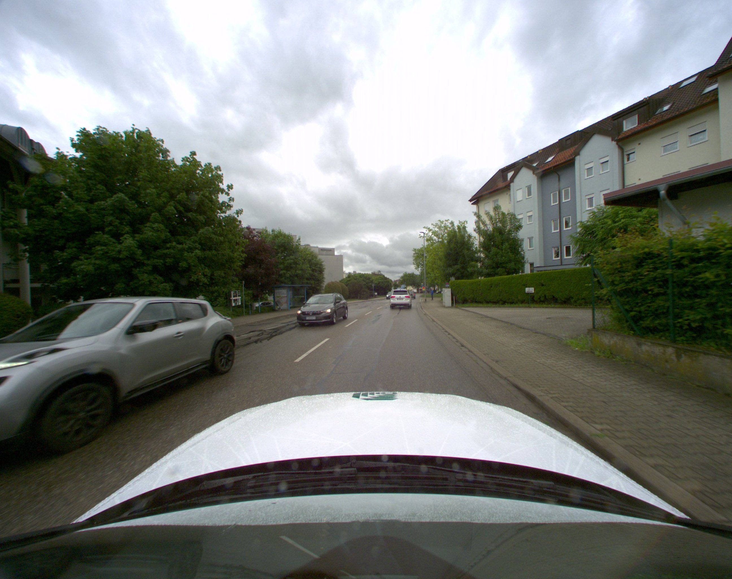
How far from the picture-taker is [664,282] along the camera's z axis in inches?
179

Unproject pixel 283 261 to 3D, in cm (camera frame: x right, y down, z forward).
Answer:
(-865, -256, 2688)

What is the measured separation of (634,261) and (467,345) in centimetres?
377

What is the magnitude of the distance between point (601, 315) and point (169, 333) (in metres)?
7.99

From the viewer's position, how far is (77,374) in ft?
9.59

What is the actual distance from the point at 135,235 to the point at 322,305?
759cm

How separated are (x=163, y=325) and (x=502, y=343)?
742 centimetres

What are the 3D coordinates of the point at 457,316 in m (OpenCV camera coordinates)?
(4.55, 1.50, 14.48)

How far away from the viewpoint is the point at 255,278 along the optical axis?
21539 mm

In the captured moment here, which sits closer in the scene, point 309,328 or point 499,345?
point 499,345

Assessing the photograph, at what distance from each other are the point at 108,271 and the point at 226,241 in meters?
5.08

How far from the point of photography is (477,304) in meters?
20.2

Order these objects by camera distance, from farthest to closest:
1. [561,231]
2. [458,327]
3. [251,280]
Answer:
[561,231]
[251,280]
[458,327]

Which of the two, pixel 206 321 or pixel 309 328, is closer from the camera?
pixel 206 321

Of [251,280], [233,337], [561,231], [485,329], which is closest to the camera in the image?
[233,337]

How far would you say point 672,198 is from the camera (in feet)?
23.9

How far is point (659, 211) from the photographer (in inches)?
302

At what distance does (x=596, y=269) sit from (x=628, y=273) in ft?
2.40

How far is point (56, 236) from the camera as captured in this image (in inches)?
377

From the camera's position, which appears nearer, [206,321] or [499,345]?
[206,321]

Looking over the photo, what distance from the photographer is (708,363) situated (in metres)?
3.54

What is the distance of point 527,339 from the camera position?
7361 mm

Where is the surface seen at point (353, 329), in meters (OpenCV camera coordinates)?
(-0.70, 1.62, 10.81)
